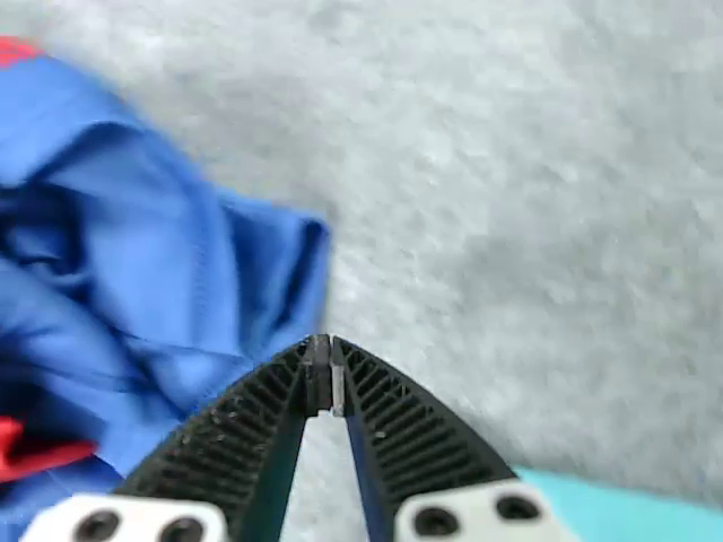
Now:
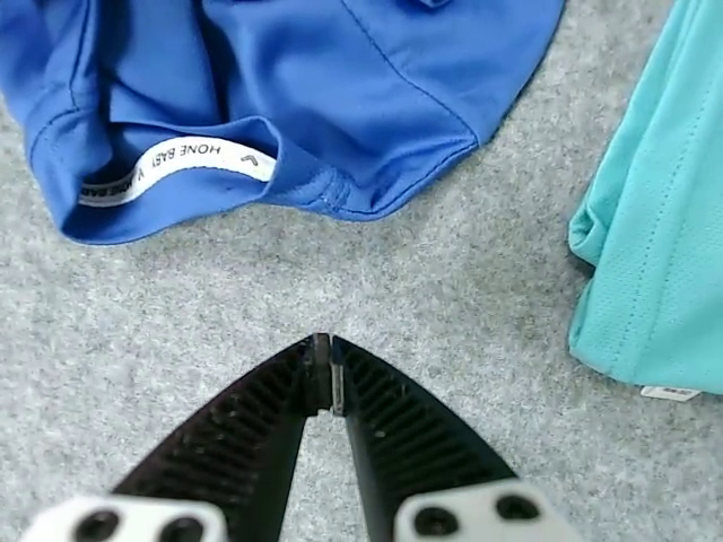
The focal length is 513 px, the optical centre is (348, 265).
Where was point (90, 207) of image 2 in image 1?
out of view
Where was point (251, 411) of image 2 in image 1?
on the gripper
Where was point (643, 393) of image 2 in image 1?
out of view
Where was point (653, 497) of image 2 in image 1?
out of view
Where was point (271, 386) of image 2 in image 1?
on the gripper
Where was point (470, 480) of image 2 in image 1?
on the gripper
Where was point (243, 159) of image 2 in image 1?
out of view
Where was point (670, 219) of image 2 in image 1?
out of view
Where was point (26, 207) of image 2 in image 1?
out of view
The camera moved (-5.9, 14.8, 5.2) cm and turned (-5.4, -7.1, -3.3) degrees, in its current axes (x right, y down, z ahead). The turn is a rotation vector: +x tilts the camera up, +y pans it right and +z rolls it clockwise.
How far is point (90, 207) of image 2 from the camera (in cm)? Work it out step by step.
Match in image 1: out of view, so can't triangulate
Estimated depth ~ 16.9 cm
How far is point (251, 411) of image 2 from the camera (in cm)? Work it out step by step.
Match in image 1: it moves with the camera, so can't triangulate
Estimated depth ~ 10.3 cm
